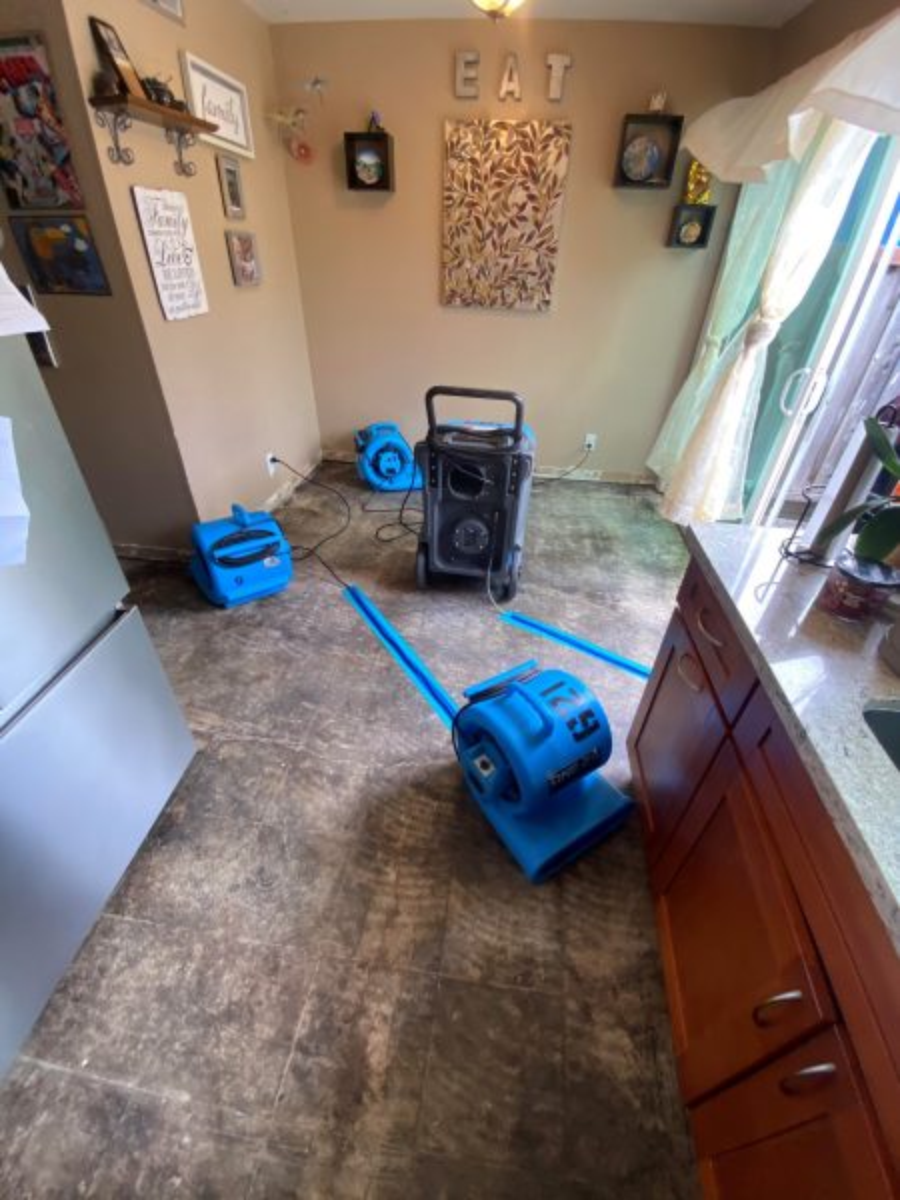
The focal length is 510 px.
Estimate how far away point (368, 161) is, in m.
2.77
